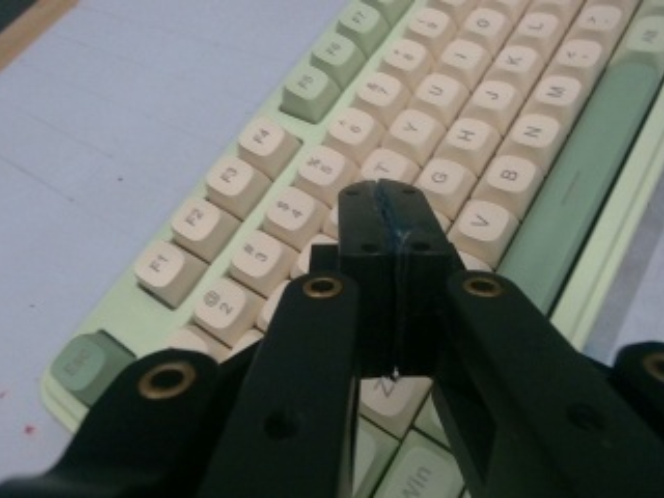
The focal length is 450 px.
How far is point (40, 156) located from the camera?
262 mm

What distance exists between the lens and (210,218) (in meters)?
0.15

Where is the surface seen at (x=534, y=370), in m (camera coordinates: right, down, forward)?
(0.027, 0.016, 0.059)

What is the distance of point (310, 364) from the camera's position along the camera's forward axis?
6.2 cm

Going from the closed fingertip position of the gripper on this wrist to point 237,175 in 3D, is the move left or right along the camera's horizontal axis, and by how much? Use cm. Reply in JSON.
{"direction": "left", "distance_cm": 4.3}

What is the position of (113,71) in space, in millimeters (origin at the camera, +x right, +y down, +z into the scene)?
(-135, -110, 284)

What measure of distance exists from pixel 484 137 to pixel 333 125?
0.172 ft

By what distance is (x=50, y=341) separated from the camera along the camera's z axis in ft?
0.65

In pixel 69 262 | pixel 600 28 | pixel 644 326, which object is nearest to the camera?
pixel 644 326

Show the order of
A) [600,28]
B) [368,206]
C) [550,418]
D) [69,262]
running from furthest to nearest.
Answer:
[69,262]
[600,28]
[368,206]
[550,418]

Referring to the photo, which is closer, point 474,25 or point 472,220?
point 472,220

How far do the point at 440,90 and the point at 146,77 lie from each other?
0.624 feet

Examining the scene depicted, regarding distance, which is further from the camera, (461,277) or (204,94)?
(204,94)

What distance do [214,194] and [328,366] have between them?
110 millimetres

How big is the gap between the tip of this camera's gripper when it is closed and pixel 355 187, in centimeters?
1.6

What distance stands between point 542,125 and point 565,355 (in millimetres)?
106

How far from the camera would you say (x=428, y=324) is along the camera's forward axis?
0.09m

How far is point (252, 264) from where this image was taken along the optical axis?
0.14 m

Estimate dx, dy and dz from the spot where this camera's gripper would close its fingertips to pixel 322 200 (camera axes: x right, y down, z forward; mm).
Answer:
(-13, -12, 45)

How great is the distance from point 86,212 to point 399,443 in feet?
0.63

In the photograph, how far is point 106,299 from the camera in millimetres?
159

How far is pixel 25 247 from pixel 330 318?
0.22m

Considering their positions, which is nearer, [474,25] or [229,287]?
[229,287]

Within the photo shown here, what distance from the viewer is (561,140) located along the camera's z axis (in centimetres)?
14.4

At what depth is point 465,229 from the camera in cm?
13.3

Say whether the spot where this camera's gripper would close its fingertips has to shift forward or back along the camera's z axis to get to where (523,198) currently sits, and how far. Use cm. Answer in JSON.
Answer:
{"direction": "forward", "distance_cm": 2.8}

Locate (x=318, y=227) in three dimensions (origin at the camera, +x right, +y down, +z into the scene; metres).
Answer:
(-0.004, -0.007, 0.150)
